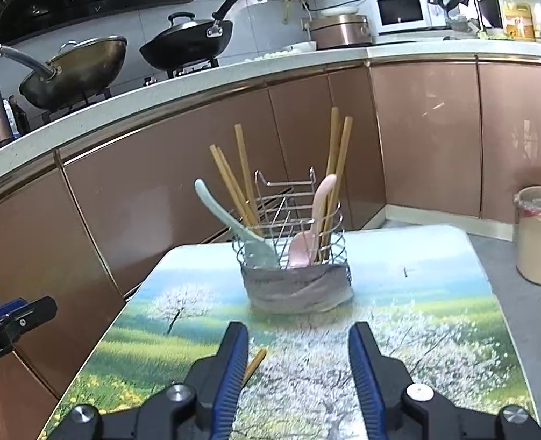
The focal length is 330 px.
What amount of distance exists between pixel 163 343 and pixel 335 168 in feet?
1.103

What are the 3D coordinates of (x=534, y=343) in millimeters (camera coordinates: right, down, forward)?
(755, 346, 676)

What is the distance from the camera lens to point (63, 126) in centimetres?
49.0

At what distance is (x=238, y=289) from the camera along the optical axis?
20.27 inches

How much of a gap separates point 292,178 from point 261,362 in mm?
666

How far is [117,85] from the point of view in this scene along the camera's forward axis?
1.056 metres

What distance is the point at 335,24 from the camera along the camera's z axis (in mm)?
1437

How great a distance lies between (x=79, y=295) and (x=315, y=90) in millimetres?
863

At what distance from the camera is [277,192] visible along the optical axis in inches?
36.45

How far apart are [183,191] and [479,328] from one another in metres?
0.617

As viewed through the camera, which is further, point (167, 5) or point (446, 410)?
point (167, 5)

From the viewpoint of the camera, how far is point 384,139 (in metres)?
1.310

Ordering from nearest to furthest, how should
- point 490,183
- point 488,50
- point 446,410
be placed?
point 446,410 < point 488,50 < point 490,183

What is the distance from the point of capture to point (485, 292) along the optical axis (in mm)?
363

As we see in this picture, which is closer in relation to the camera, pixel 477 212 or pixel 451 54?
pixel 451 54

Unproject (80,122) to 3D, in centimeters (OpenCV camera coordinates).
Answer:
(-34.8, -18.1, 51.3)

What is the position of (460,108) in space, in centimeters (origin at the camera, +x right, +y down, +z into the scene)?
(68.0, -42.3, 101.6)

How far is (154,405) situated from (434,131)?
131.2 cm

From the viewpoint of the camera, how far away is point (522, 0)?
924 mm

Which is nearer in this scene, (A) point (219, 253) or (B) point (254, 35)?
(A) point (219, 253)

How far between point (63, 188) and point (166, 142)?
0.236 m

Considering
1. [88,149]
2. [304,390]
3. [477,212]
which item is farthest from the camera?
[477,212]

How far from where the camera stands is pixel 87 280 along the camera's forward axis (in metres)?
0.571
